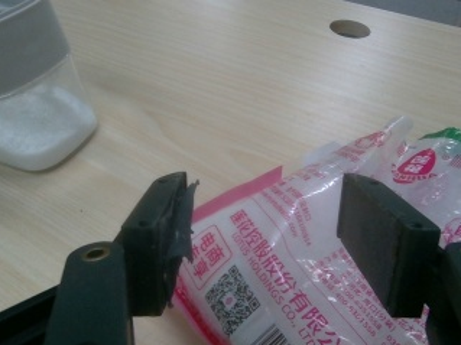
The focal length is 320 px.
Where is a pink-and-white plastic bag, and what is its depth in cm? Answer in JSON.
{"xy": [275, 290], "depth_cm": 12.2}
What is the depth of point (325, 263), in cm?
13.1
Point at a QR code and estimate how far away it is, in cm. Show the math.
Location: (231, 299)
Endpoints: (218, 281), (243, 319)
Size in the image = √((243 − 218)² + (319 − 281)²) = 45 px
Actual size ≈ 1.9 cm
Depth = focal length × actual size / size in the image = 320 × 1.9 / 45 = 13.5 cm
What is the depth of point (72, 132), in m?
0.23
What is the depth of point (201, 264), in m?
0.14
